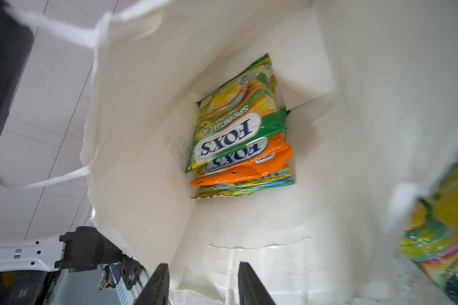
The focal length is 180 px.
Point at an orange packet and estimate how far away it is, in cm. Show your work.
Location: (263, 157)
Edges: (190, 182), (291, 146)
Size in the image = sqrt((291 - 190)^2 + (182 - 146)^2) = 107 px
True size: about 13.4 cm
Distance from the camera = focal length * true size / size in the image = 180 * 13.4 / 107 = 22.5 cm
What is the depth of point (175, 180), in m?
0.247
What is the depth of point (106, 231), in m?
0.150
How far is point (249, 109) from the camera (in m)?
0.223
